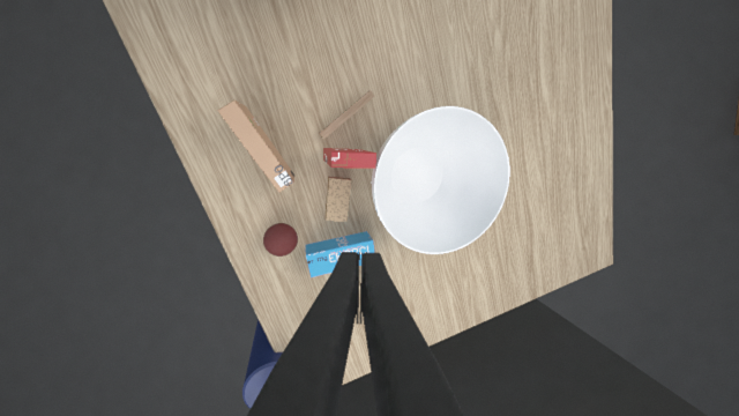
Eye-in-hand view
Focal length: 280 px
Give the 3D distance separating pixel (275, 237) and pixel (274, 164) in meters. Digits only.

0.087

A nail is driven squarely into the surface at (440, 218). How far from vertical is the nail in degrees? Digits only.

53

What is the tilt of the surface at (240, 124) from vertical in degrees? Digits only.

89

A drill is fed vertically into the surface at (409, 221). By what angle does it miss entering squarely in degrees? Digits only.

52

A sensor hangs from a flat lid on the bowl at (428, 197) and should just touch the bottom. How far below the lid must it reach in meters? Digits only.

0.076

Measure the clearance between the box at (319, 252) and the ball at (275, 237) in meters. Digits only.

0.013

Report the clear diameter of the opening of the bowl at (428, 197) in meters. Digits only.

0.157

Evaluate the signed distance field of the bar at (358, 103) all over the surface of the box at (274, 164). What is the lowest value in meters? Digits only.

0.052

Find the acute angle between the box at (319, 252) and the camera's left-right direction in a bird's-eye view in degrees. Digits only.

8

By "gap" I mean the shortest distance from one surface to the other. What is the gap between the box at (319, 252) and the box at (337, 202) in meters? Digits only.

0.023

